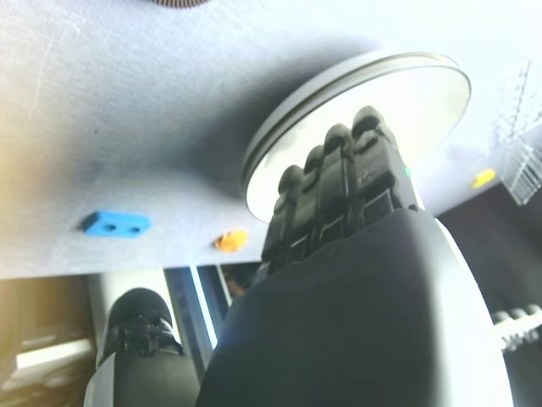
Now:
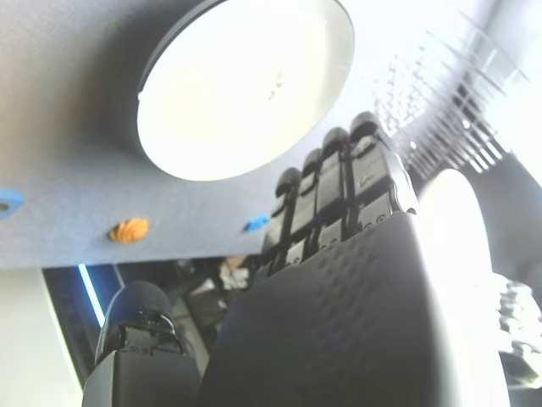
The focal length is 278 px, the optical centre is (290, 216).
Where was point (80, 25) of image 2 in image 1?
[198, 86]
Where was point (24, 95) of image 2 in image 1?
[153, 147]
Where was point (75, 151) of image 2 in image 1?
[191, 185]
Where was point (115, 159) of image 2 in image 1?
[223, 188]
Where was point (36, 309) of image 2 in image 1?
[156, 290]
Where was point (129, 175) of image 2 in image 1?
[234, 198]
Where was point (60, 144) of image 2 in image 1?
[180, 180]
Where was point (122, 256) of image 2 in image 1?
[224, 259]
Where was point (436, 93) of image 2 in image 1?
out of view
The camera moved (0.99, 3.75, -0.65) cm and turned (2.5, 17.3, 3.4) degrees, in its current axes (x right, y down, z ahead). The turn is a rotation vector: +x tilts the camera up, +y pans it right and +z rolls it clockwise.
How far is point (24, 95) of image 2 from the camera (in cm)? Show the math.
In image 1: (153, 147)
Lens distortion: too large to triangulate
Estimated depth ≈ 15.0 cm
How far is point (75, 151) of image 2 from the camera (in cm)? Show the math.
In image 1: (191, 185)
Lens distortion: small
With the camera's turn undone = (191, 185) rotated by (-2.5, -17.3, -3.4) degrees = (80, 203)
Disparity in y = 203 − 151 = 52 px
Pixels from centre = 203 − 216 = -13 px
Depth = (focal length × move down − pixels from centre × move ahead) / disparity = (278 × 3.75 − (-13) × (-0.65)) / 52 = (1042.5 − 8.45) / 52 = 1034.05 / 52 = 19.9 cm
